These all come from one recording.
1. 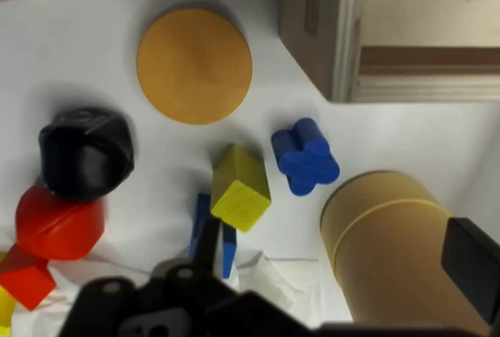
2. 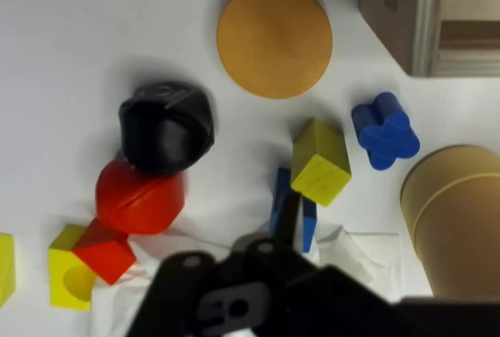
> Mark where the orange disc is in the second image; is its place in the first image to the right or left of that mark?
left
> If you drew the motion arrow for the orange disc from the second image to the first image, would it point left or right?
left
